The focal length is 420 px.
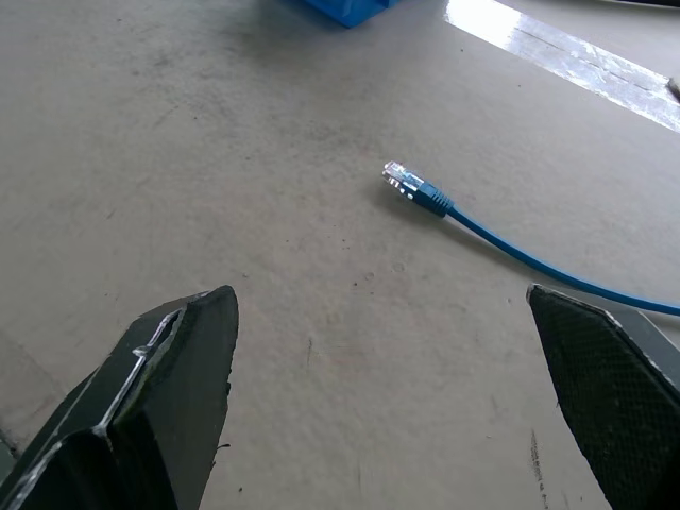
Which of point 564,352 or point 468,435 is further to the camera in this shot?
point 468,435

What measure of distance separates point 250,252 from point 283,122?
81 mm

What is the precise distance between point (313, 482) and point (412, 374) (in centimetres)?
5.2

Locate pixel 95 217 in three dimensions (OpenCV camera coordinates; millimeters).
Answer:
(-102, -16, 177)

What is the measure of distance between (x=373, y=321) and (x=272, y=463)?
63mm

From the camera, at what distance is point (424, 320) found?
6.70 inches

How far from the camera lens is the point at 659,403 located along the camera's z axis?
0.06 m

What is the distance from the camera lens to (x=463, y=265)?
18.7cm

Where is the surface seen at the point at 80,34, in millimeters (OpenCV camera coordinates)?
(-148, -128, 240)

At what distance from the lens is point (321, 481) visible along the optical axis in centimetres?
13.5

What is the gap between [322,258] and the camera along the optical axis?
0.18 meters

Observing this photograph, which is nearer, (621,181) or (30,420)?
(30,420)

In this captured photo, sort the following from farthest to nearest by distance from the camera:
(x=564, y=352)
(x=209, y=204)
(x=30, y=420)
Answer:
1. (x=209, y=204)
2. (x=30, y=420)
3. (x=564, y=352)

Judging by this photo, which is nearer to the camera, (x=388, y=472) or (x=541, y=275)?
(x=388, y=472)

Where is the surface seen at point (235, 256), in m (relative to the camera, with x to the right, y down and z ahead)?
(-0.041, 0.001, 0.175)

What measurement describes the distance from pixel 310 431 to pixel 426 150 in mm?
153

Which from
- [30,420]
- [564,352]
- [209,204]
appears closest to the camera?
[564,352]

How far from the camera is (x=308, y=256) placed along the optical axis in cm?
17.9

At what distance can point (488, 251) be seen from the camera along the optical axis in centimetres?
19.4

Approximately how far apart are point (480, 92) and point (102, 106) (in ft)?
0.72

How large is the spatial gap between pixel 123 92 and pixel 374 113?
5.31 inches

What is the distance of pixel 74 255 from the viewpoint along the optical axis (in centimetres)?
16.6

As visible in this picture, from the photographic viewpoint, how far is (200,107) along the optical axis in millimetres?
219
